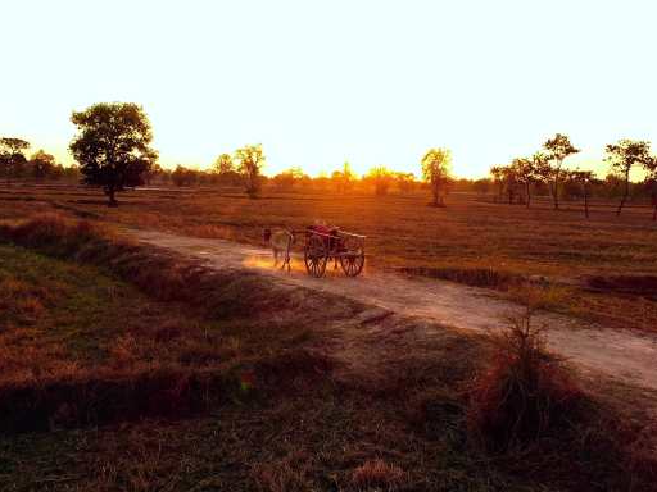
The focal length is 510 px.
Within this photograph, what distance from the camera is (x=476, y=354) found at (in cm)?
824

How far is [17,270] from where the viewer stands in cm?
1829

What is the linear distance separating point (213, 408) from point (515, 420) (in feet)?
13.9

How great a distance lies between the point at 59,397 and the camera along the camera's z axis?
7.68 metres

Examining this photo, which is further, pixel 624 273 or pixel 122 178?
pixel 122 178

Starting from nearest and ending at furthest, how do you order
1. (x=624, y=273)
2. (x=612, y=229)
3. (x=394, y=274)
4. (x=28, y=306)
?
(x=28, y=306) → (x=394, y=274) → (x=624, y=273) → (x=612, y=229)

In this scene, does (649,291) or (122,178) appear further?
(122,178)

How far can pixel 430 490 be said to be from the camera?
5.50 m

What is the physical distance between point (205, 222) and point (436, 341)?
1404 inches

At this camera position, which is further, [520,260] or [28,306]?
[520,260]

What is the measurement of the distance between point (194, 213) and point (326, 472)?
4960 cm

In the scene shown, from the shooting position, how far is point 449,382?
767 cm

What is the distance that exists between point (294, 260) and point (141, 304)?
5991 mm

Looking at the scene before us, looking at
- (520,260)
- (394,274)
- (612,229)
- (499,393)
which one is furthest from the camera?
(612,229)

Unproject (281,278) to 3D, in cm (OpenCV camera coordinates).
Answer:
(-136, 95, 1477)

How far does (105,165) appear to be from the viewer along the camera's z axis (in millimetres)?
51967

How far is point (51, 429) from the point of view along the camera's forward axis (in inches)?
279

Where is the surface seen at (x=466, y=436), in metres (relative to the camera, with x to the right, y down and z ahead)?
(1.71, 2.37, 6.42)

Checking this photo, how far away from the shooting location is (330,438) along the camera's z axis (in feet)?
21.5

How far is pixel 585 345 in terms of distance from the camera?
31.0ft

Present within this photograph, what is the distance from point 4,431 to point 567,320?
35.3 ft

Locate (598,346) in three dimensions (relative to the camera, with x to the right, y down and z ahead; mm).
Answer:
(4877, 1823, 9429)

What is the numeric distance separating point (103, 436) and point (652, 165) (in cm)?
8180
